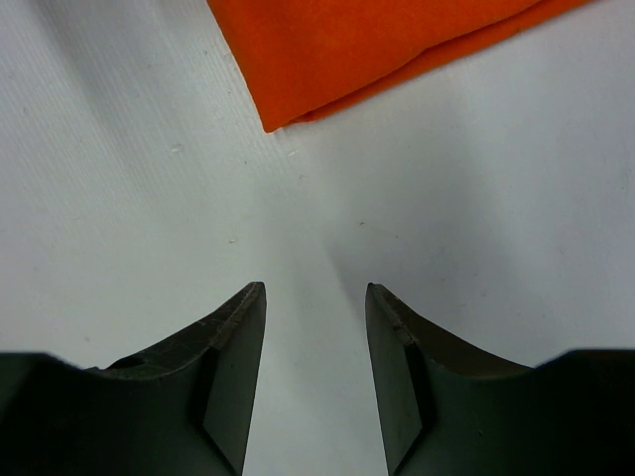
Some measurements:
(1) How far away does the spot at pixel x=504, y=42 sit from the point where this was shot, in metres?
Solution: Roughly 0.149 metres
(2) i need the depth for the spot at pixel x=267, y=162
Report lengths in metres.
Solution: Roughly 0.184 metres
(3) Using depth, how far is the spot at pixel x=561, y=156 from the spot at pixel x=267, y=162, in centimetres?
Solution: Roughly 12.6 centimetres
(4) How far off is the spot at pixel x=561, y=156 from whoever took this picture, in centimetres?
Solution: Roughly 15.9 centimetres
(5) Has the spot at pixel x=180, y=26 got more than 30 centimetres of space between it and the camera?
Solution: No
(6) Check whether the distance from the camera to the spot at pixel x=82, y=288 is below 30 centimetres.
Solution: Yes
